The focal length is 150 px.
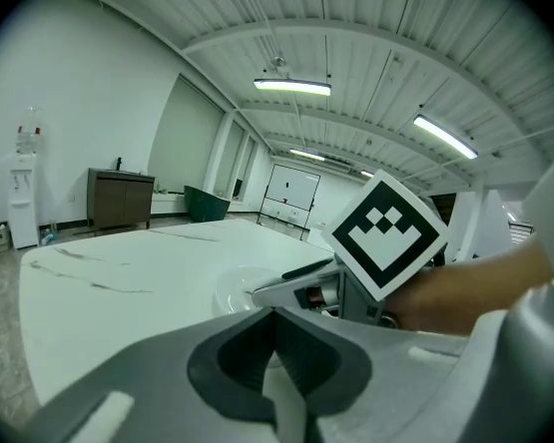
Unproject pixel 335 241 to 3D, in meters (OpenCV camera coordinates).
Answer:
(0.050, 0.017, 0.122)

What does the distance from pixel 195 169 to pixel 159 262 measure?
11.473ft

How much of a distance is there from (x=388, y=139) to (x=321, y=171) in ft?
7.83

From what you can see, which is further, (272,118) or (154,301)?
(272,118)

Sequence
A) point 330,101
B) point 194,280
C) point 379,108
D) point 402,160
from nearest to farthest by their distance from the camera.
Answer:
1. point 194,280
2. point 379,108
3. point 330,101
4. point 402,160

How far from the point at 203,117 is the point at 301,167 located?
319.0 cm

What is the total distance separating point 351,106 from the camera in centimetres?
218.7

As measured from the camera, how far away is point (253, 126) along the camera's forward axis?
3.92 metres

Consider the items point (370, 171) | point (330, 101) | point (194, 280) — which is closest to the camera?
point (194, 280)

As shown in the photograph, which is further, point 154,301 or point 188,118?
point 188,118

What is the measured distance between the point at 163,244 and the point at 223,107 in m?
3.93

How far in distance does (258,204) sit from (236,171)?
4.830 feet

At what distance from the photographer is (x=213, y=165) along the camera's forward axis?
334.3cm

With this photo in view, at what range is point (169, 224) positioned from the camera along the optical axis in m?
2.21

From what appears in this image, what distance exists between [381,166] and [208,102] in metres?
4.75

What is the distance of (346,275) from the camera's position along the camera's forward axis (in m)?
0.12

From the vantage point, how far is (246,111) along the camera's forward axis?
3138 millimetres

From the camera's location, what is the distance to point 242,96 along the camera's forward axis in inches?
110.89

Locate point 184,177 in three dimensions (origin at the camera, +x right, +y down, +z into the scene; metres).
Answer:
(-1.951, -0.966, 2.816)

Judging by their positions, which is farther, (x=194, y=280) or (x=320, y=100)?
(x=320, y=100)

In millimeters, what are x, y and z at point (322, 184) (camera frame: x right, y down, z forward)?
(1459, -1201, 4632)

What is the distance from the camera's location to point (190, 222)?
2656mm

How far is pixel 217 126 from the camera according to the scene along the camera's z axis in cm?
313.9
